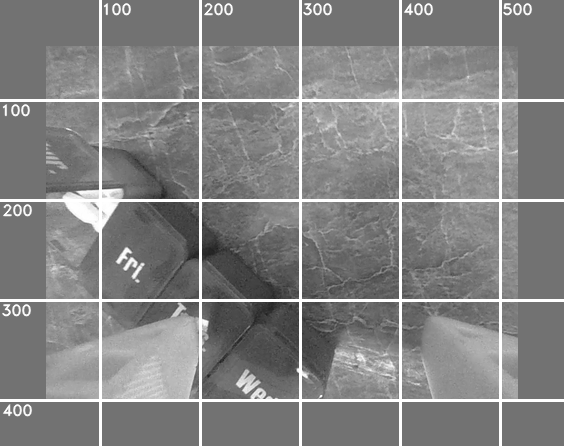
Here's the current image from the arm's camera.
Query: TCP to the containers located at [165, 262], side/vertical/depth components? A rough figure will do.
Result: I'd say 5 cm left, 1 cm up and 2 cm forward.
